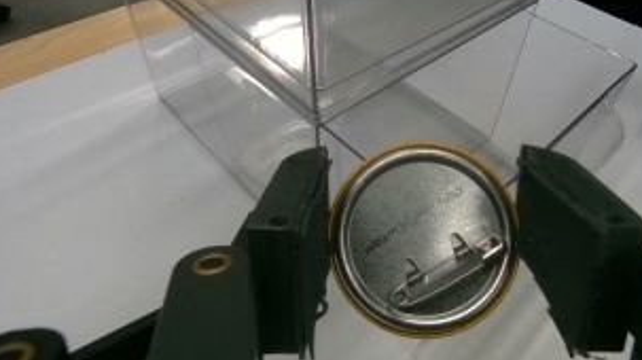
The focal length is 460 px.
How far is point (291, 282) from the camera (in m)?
0.074
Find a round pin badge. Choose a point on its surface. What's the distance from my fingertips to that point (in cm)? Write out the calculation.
Where the fingertips would meet: at (414, 187), depth ≈ 11.4 cm
Round pin badge: at (424, 240), depth ≈ 10.0 cm
Ahead = object depth − fingertip depth = 10.0 − 11.4 = -1.4 cm
Right of the fingertips ≈ 0.1 cm
Down from the fingertips ≈ 1.1 cm
Distance = √(ahead² + right² + down²) = √((-1.4)² + 0.1² + 1.1²) = 1.8 cm
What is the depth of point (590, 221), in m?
0.074
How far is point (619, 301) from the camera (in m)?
0.073
